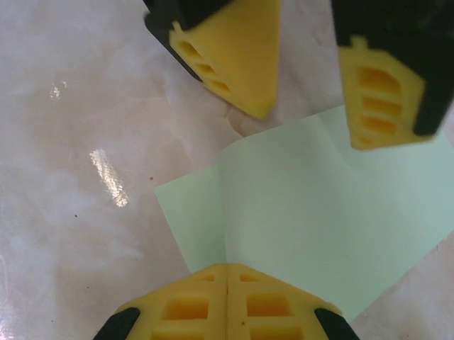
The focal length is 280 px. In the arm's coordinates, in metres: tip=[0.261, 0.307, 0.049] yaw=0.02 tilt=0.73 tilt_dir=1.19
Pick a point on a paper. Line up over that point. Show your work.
Paper: at (327, 216)
Spot straight below the gripper: (200, 265)
Gap right in the image ≈ 0.066 m
Gap up in the image ≈ 0.023 m
Image right, in the arm's axes = (cos(yaw), sin(yaw)) = (cos(0.02), sin(0.02)) = (1.000, 0.020)
Image up, in the arm's axes = (-sin(yaw), cos(yaw)) = (-0.020, 1.000)
Move = gap right · image right + gap up · image up = 0.066 · (1.000, 0.020) + 0.023 · (-0.020, 1.000) = (0.066, 0.024) m
Goal = tip + move = (0.261, 0.307) + (0.066, 0.024) = (0.327, 0.331) m
Distance to move = √(0.066² + 0.024²) = 0.070 m
Lined up before moving (within 0.02 m)? 0.070 ≥ 0.02, so no
